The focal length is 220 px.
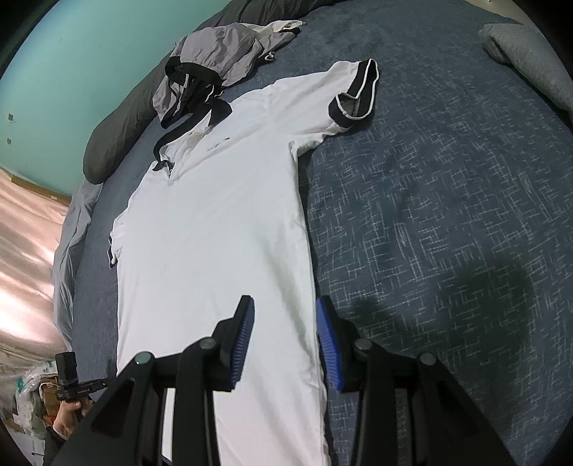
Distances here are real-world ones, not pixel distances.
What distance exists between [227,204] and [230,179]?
40 mm

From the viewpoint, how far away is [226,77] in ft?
1.42

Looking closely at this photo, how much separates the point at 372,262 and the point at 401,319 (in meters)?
0.05

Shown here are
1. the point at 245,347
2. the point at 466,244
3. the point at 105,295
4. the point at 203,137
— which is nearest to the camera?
the point at 245,347

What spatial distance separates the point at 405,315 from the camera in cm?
13.3

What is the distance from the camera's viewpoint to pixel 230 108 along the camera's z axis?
376mm

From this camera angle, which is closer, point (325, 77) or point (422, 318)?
point (422, 318)

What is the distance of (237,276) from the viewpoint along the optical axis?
227mm

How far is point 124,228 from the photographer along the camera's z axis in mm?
455

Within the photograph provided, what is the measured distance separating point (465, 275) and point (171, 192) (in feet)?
1.45

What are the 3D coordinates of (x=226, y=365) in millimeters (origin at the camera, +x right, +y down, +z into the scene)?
(-22, 44, 72)

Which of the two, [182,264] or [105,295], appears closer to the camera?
[182,264]

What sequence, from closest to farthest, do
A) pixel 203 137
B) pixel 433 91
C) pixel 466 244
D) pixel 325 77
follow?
pixel 466 244, pixel 433 91, pixel 325 77, pixel 203 137

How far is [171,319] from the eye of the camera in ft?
0.88

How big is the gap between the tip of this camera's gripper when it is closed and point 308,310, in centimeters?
5.1

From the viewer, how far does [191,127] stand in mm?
451

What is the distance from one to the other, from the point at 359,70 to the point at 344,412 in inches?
15.11

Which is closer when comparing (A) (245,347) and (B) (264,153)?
(A) (245,347)

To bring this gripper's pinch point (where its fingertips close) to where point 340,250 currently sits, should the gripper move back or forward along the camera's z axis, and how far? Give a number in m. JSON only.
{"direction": "forward", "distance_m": 0.051}

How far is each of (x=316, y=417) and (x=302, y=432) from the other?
0.070ft

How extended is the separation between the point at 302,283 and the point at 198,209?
20.5 centimetres

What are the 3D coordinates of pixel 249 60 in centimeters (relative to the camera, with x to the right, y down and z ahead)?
(-9.0, -47.1, 40.6)

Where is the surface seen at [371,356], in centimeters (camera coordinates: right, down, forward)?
(3.2, 4.1, 7.0)

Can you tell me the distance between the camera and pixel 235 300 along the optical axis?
0.22 metres

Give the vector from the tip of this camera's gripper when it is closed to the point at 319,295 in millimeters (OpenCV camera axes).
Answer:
(27, 3, 45)

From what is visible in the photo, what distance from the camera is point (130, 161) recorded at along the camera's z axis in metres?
0.72

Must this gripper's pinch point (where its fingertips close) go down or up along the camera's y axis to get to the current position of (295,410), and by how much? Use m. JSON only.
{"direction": "down", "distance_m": 0.096}
